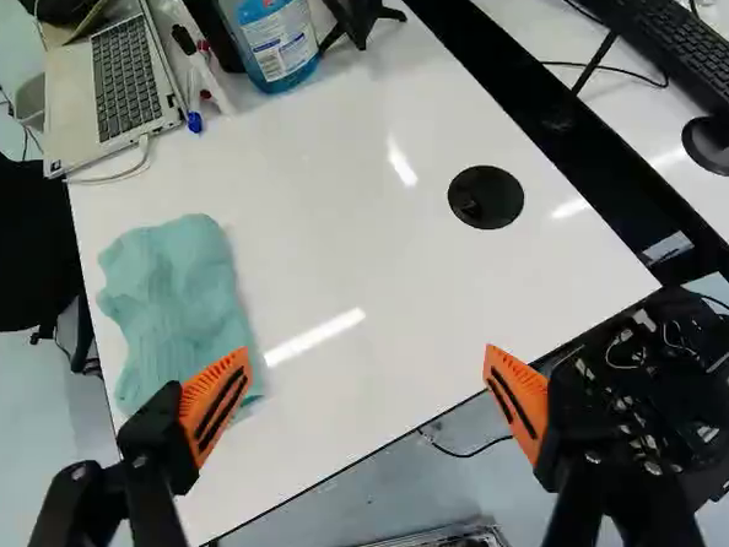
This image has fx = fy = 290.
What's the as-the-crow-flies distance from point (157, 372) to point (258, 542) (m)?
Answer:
0.996m
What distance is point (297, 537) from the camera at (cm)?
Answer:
88.3cm
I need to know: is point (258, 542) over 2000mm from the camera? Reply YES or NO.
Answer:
NO
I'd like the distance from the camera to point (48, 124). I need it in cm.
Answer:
46.1cm
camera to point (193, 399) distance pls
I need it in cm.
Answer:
12.7cm
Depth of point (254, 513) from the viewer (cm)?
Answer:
26.3cm
